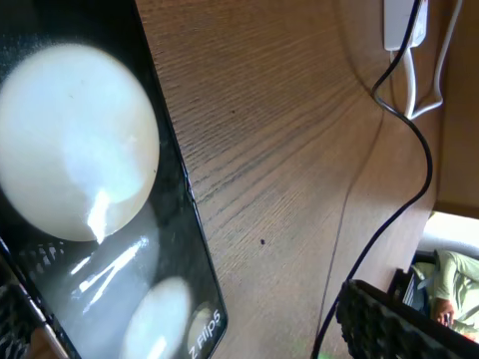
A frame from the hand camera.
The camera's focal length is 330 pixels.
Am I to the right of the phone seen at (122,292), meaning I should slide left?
yes

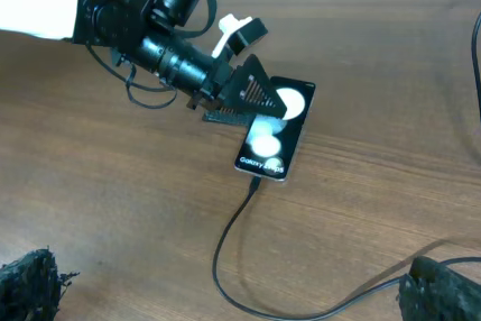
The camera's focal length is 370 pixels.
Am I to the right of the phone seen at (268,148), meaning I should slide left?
no

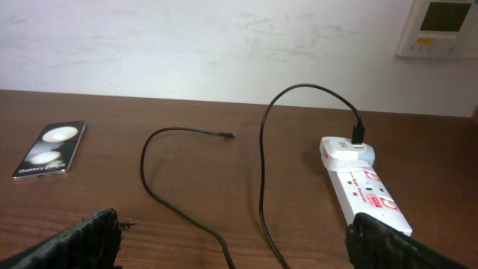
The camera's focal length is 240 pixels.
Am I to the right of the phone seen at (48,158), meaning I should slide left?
yes

